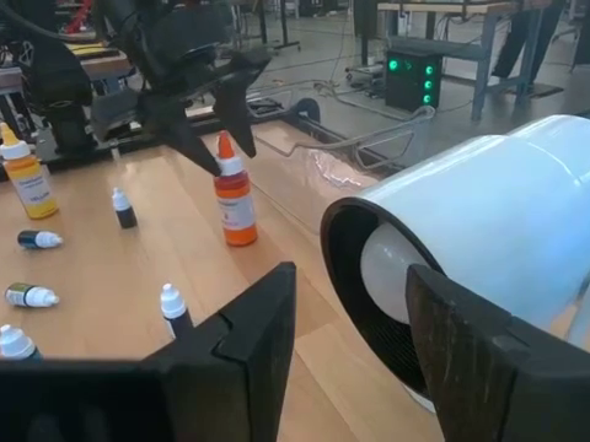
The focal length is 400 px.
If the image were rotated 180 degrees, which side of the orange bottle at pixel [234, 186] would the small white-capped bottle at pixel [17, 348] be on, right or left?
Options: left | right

right

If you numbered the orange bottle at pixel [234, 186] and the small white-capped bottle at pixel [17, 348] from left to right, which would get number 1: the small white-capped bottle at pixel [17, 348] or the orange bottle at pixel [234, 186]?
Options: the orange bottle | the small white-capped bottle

the small white-capped bottle

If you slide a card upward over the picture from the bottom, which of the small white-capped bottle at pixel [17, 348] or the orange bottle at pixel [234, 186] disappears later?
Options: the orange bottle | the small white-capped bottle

the orange bottle

